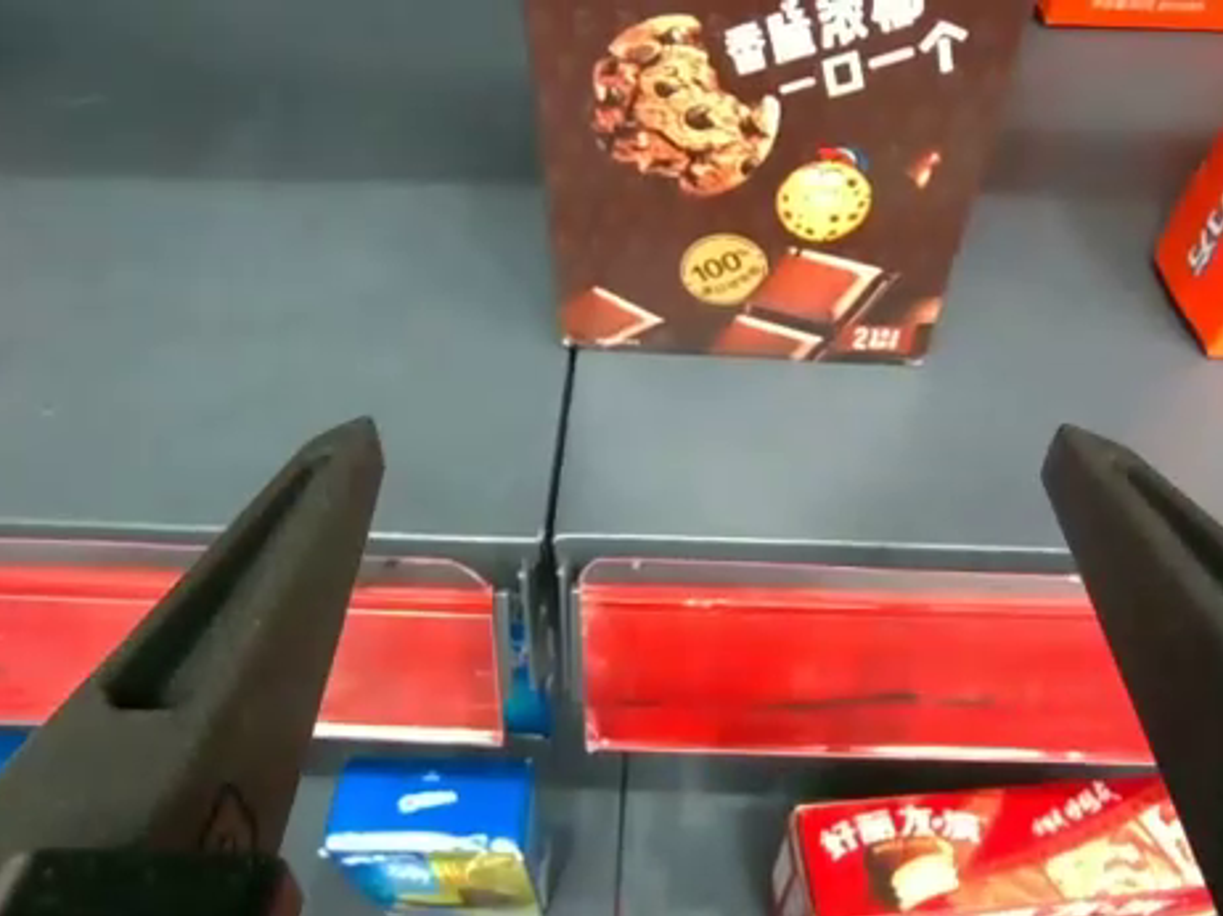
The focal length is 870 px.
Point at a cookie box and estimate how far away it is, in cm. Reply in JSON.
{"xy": [771, 128], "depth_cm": 17.7}
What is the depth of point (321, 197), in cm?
26.9
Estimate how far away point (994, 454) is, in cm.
20.7
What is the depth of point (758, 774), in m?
0.569
